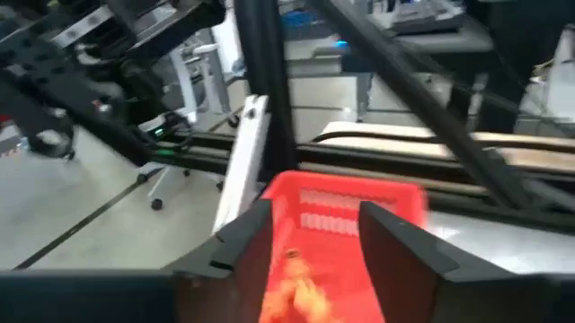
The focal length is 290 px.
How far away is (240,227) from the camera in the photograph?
0.261 ft

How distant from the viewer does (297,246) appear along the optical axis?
0.782 ft

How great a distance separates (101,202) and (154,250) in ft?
2.223

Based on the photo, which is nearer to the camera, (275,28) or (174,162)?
(275,28)

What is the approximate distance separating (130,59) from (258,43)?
202 millimetres

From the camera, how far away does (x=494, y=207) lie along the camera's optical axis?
23.4 cm

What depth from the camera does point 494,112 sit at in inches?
23.54

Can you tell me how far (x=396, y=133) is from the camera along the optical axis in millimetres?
373

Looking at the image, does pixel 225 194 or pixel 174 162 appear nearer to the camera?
pixel 225 194

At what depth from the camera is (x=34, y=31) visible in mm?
256

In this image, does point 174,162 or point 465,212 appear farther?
point 174,162

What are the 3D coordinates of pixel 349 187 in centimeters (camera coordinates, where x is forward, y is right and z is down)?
(22.2, 4.6, 1.9)

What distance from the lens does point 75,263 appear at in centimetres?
138.1

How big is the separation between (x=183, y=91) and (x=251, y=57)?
4.223 feet

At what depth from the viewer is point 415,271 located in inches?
2.58

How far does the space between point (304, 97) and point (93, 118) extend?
264.7cm

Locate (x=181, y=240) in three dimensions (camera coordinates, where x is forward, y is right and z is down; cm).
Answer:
(143.3, -54.0, 38.8)
